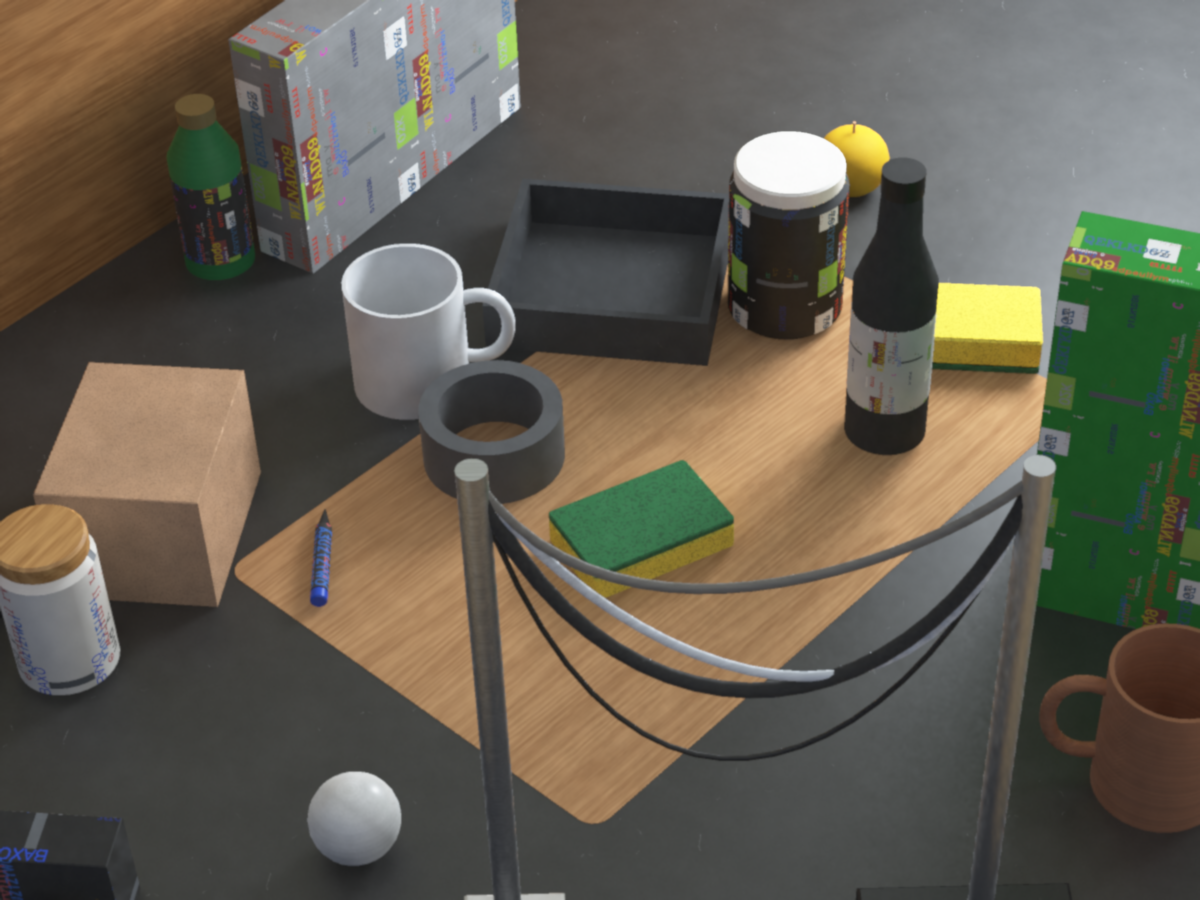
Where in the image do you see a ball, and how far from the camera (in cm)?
(354,818), 140.8 cm

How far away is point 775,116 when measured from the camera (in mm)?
2037

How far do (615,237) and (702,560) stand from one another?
1.231 feet

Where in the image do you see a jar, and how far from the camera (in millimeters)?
(55, 601), 1492 millimeters

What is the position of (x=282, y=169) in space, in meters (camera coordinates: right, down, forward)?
(-0.247, -0.218, 1.831)

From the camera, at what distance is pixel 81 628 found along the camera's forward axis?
1517 mm

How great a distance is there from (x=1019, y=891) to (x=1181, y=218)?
72.0cm

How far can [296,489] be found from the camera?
1699mm

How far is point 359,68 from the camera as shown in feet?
6.024

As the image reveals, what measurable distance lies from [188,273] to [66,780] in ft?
1.730

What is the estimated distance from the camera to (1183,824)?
1.445 m

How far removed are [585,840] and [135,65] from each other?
752mm

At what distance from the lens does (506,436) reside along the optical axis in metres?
1.736

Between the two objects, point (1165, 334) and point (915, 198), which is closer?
point (1165, 334)

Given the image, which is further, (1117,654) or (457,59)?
(457,59)

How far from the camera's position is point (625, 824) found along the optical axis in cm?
146.3

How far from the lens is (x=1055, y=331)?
1.438 meters

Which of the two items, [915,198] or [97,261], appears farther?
[97,261]

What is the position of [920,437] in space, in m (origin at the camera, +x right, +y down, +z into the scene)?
(0.234, -0.009, 1.714)
